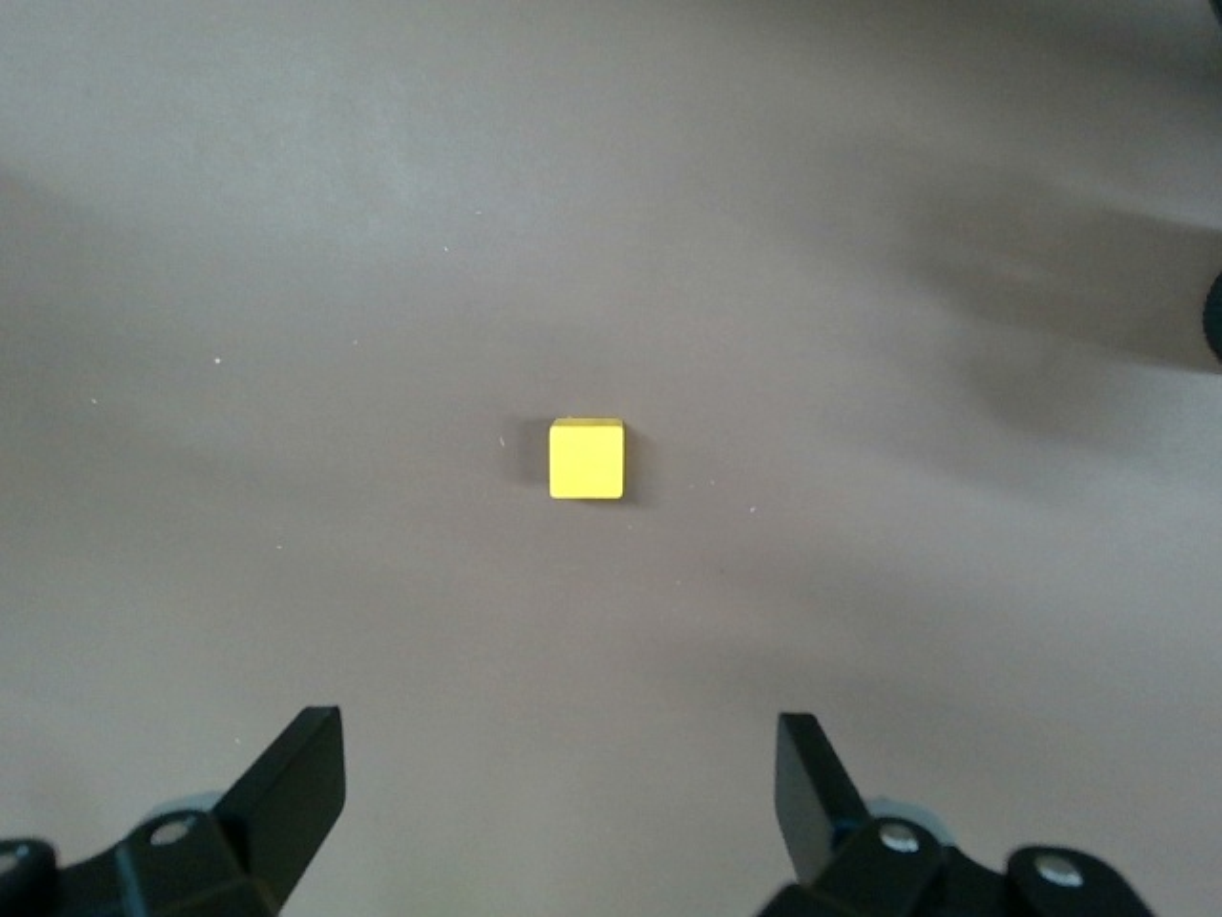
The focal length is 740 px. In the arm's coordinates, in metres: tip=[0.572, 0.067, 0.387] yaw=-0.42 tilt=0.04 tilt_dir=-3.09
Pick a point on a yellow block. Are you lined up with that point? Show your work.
Yellow block: at (587, 461)
Where the gripper would land: (614, 481)
Error right in the image ≈ -0.018 m
Error up in the image ≈ 0.014 m
Image right, in the arm's axes = (cos(yaw), sin(yaw)) = (cos(-0.42), sin(-0.42)) = (0.913, -0.408)
Image up, in the arm's axes = (-sin(yaw), cos(yaw)) = (0.408, 0.913)
Move = error right × image right + error up × image up = -0.018 × (0.913, -0.408) + 0.014 × (0.408, 0.913) = (-0.011, 0.020) m
New position = tip + move = (0.572, 0.067) + (-0.011, 0.020) = (0.561, 0.087) m
Distance to move = √((-0.011)² + 0.020²) = 0.023 m
Lined up (within 0.02 m)? 0.023 ≥ 0.02, so no
